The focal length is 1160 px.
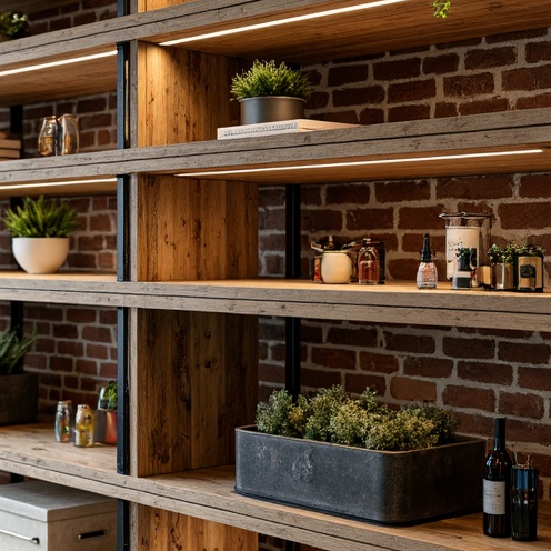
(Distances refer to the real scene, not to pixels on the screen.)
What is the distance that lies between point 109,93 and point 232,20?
5.11 ft

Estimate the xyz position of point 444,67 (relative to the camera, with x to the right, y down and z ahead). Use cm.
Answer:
(51, -64, 358)

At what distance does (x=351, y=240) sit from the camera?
12.5ft

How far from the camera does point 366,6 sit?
307cm

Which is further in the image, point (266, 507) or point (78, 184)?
point (78, 184)

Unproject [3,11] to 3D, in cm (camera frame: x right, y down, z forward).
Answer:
(-121, -118, 509)

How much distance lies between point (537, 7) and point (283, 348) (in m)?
1.51

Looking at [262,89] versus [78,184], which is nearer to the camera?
[262,89]

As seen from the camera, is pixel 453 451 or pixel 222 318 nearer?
pixel 453 451

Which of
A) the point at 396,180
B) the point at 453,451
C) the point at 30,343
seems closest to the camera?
the point at 453,451

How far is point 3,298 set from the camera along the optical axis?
4.08 metres

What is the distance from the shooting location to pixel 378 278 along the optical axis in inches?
135

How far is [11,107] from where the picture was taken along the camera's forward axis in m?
5.09

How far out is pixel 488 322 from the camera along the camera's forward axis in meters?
2.73

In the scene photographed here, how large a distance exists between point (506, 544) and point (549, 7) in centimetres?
138

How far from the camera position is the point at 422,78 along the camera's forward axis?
11.9ft

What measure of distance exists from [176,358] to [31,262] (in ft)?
3.10

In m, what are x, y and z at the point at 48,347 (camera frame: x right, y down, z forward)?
(-1.00, 0.32, 5.06)

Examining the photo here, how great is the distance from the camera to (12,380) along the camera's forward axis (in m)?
4.61

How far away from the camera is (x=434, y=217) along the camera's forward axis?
361 centimetres

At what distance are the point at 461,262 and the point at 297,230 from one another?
104 centimetres

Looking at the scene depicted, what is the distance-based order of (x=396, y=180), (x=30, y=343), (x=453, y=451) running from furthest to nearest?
1. (x=30, y=343)
2. (x=396, y=180)
3. (x=453, y=451)

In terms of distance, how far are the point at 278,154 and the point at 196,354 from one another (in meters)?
0.90
